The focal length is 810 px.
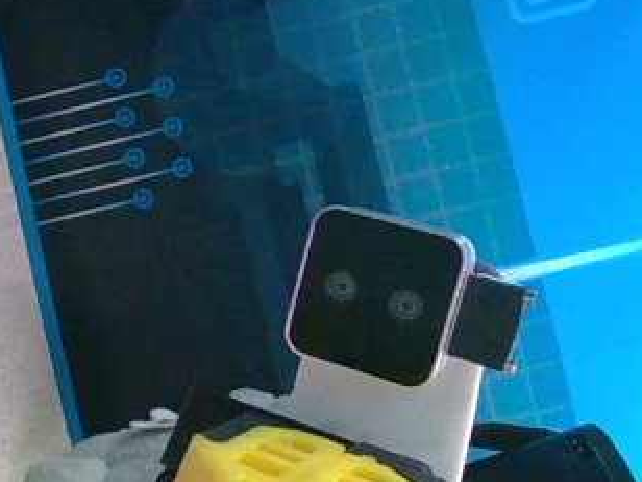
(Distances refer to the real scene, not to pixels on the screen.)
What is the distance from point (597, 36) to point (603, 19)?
0.050ft

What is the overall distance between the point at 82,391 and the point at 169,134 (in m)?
0.235

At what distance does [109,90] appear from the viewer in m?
0.710

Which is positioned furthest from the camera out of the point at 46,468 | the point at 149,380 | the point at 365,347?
the point at 149,380

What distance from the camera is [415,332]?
0.679ft

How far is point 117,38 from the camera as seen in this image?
71.5 cm

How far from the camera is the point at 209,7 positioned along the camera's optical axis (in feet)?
2.358

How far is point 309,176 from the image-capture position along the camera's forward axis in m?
0.707

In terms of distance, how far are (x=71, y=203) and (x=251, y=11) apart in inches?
9.04

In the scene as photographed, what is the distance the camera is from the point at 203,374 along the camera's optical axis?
689 mm

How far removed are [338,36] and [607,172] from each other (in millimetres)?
257

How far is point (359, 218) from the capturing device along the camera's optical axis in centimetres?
21.2

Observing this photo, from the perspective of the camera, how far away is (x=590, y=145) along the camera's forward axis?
2.340 ft

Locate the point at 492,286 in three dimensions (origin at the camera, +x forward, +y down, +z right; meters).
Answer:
(0.216, 0.012, 0.045)

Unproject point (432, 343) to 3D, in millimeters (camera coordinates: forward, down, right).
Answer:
(206, 26, 28)

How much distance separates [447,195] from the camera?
709 mm

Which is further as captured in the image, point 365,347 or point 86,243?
point 86,243

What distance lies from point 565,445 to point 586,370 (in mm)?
442

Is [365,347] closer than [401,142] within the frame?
Yes

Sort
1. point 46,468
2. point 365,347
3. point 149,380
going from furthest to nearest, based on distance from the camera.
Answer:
point 149,380, point 46,468, point 365,347

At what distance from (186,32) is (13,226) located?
0.763ft

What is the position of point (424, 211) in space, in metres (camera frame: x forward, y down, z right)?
(0.707, -0.024, 0.087)
